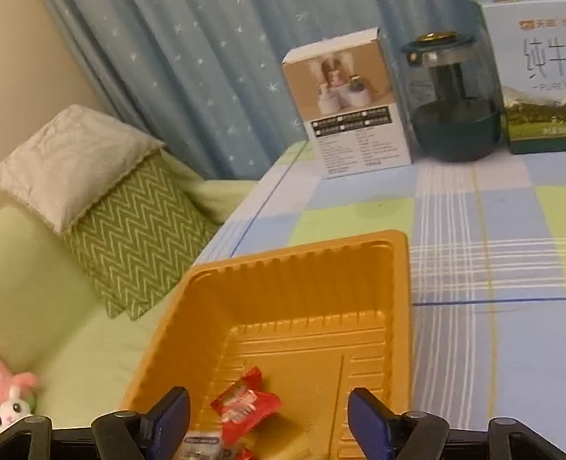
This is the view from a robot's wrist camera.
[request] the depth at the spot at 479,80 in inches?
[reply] ~18.1 inches
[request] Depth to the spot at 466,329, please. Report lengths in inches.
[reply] ~11.8 inches
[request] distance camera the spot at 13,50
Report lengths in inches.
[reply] ~46.7 inches
